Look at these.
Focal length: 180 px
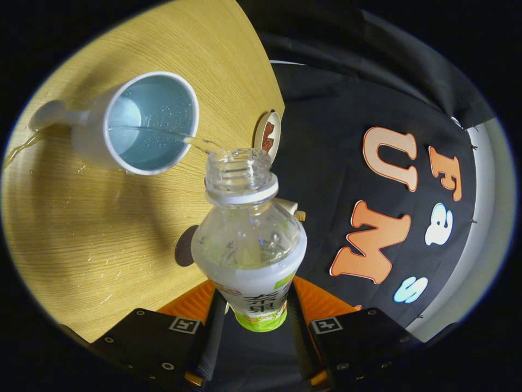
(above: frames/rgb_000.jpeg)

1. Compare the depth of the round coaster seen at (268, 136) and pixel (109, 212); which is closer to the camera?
pixel (109, 212)
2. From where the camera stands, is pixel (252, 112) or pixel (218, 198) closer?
pixel (218, 198)
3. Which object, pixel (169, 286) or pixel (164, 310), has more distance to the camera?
pixel (169, 286)
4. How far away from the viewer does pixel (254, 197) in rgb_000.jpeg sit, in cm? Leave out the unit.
7.6
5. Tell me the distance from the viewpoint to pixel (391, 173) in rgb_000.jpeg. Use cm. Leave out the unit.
60.2
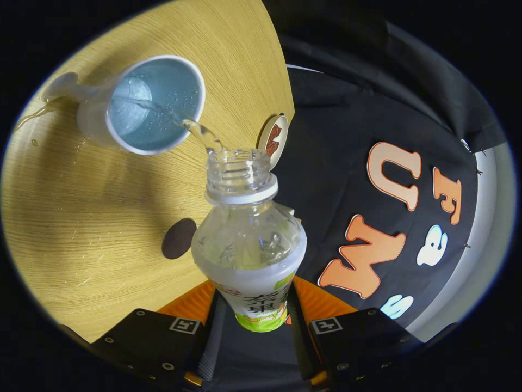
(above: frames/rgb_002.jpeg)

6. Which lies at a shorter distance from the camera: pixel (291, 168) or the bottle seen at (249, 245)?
bottle seen at (249, 245)
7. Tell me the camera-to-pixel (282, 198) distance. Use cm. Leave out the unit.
69.4
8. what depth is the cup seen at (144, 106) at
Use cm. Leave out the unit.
14.0
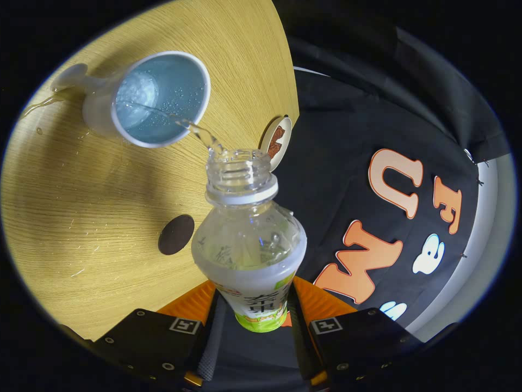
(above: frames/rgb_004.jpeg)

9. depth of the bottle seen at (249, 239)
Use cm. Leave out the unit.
8.1
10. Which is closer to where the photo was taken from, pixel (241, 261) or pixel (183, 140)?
pixel (241, 261)
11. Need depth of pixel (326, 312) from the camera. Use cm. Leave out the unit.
7.8
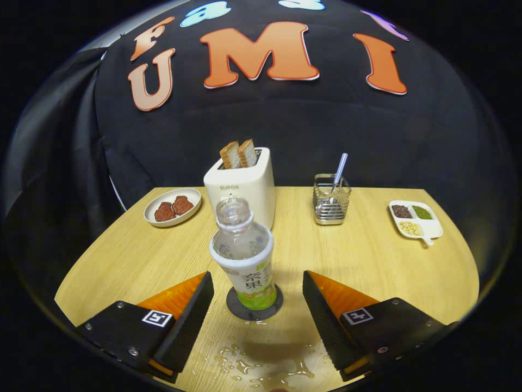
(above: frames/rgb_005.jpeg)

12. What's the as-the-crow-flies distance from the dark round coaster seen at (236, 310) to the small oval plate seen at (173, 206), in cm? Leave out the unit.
41.9
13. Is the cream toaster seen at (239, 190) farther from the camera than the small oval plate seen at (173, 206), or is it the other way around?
small oval plate
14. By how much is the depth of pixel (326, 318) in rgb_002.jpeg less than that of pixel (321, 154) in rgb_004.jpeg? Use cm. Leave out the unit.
63.4
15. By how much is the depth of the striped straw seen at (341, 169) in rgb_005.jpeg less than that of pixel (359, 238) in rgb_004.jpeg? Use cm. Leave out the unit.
21.7
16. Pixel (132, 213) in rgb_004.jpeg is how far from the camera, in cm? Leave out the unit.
22.2
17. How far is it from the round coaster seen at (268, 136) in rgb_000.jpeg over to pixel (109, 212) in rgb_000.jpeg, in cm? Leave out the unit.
53.7
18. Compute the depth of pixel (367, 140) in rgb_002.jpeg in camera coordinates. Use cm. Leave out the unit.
66.1
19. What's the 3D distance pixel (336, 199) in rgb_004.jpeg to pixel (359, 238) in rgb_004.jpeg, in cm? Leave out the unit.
19.9
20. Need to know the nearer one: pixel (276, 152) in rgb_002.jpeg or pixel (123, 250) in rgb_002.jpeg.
pixel (123, 250) in rgb_002.jpeg
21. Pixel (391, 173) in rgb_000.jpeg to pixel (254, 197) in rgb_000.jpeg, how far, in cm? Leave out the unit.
77.4
